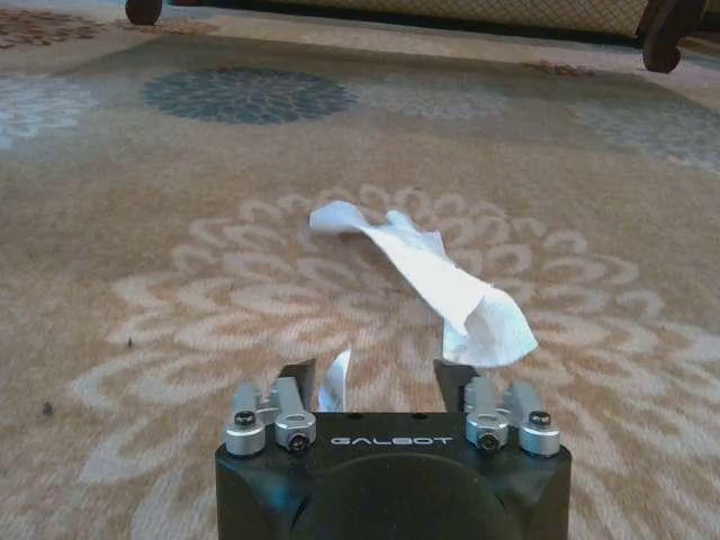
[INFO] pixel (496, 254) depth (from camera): 413 mm
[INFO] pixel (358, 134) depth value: 653 mm
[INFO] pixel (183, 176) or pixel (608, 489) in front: Pixel (608, 489)
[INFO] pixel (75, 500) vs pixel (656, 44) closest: Pixel (75, 500)
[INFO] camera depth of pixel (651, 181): 588 mm
